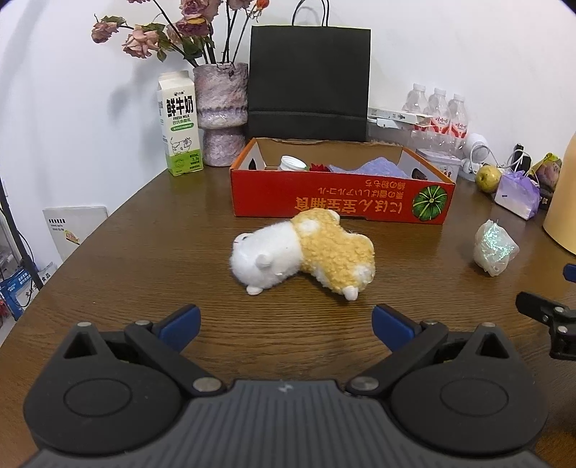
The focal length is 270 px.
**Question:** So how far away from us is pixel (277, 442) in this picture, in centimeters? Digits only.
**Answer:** 4.1

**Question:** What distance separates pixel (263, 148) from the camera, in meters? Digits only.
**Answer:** 0.534

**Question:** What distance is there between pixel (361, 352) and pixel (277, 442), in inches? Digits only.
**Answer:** 6.7

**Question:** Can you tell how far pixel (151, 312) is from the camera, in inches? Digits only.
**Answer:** 8.7

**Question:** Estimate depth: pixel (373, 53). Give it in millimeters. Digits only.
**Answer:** 514

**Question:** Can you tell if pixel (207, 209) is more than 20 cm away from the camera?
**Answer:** yep

